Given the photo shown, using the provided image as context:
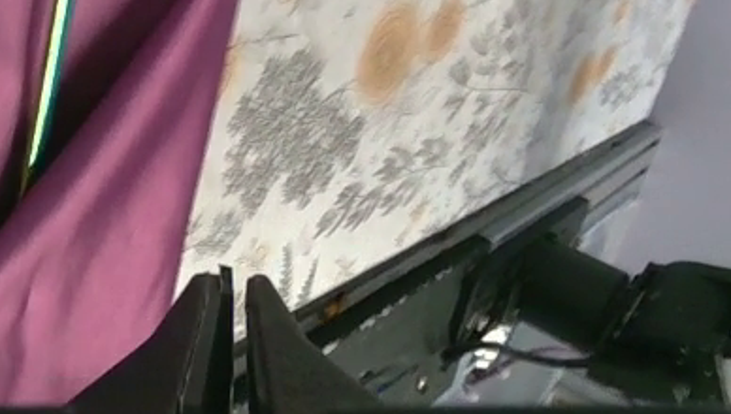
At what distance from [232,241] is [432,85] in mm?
127

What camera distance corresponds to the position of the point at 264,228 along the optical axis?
0.958 ft

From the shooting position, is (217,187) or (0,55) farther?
(217,187)

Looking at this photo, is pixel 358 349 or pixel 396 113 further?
pixel 358 349

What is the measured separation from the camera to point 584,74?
53.9cm

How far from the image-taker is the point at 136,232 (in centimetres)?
20.4

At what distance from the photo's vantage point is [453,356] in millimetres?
532

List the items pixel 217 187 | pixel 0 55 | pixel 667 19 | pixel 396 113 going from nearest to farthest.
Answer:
pixel 0 55 < pixel 217 187 < pixel 396 113 < pixel 667 19

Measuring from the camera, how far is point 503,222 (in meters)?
0.528

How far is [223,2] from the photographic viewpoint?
0.637 feet

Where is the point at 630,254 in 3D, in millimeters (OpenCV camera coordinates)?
(267, 48, 883)

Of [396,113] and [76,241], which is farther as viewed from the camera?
[396,113]

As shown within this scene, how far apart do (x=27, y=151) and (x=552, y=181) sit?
0.476 m

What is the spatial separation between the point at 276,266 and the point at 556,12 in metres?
0.234

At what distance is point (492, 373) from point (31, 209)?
49.2cm

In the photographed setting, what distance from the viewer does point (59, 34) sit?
160 mm

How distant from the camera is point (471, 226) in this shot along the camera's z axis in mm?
486

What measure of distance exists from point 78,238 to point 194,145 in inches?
1.66

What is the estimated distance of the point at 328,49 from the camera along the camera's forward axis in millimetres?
278

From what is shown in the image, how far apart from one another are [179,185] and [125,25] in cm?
5.0

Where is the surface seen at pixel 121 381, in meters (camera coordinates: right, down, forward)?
(-0.027, 0.020, 0.089)

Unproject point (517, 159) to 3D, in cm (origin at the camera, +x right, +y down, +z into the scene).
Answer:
(8.8, -2.9, 50.2)

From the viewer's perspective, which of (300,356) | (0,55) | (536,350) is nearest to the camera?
(300,356)
